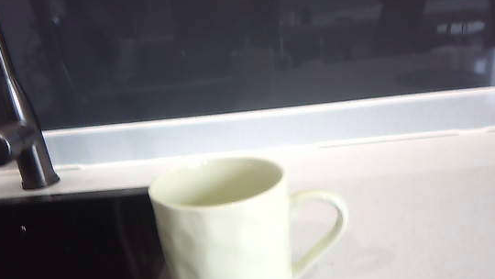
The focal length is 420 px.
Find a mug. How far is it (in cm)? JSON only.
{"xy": [226, 244], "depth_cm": 24.1}
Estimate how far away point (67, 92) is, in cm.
59.7
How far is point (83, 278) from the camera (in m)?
0.36
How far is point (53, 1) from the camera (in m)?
0.55
